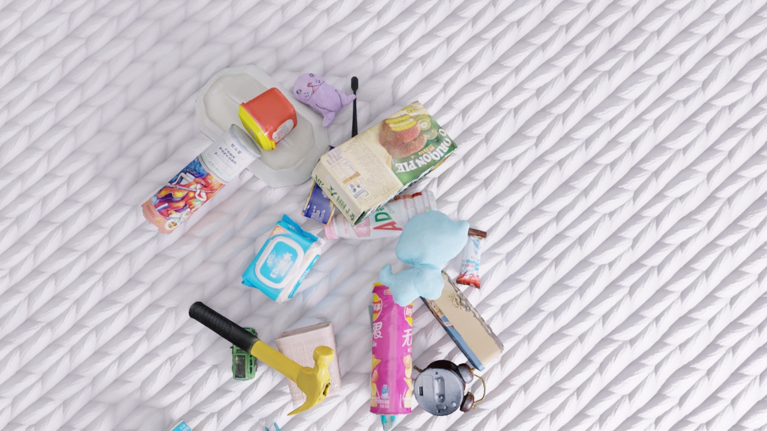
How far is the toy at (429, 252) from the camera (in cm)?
88.8
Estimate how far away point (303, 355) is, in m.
0.870
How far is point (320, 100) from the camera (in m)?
0.974
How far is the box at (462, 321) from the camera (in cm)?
91.9
